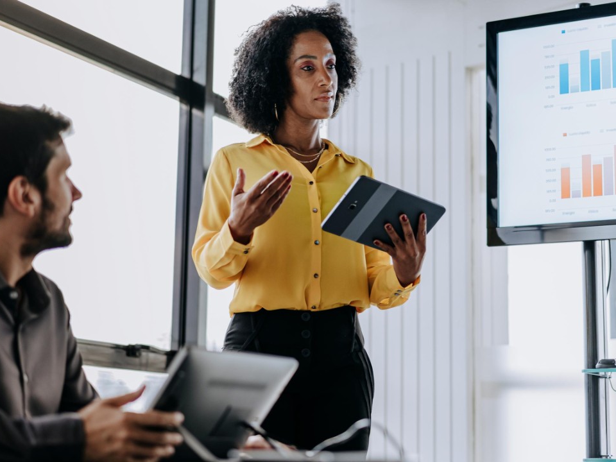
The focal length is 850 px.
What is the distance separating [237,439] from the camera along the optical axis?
134cm

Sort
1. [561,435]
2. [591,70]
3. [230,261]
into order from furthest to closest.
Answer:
1. [561,435]
2. [591,70]
3. [230,261]

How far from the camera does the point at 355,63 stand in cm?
276

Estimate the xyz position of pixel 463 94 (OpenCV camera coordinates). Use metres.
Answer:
(0.68, -0.59, 3.70)

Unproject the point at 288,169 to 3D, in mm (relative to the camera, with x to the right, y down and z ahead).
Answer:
(-53, -166, 2283)

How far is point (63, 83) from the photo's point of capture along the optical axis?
123 inches

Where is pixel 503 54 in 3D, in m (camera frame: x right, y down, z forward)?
(0.68, -0.61, 2.95)

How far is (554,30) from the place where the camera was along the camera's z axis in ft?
9.45

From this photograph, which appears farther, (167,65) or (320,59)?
(167,65)

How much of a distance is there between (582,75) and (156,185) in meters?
1.75

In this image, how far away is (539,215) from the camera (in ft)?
9.30

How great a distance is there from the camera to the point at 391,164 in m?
3.87

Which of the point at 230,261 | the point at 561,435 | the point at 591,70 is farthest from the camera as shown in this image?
the point at 561,435

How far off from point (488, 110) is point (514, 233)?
0.44m

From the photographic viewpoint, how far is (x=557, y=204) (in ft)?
9.23

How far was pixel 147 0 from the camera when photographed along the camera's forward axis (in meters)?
3.56

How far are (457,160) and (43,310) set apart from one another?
8.22ft

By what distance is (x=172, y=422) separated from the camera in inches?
43.8

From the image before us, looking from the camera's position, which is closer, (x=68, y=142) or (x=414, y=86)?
(x=68, y=142)

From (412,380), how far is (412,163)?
0.96 m

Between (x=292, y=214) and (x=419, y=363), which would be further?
(x=419, y=363)

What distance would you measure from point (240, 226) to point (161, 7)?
1.96 m

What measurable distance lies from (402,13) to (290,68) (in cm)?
165
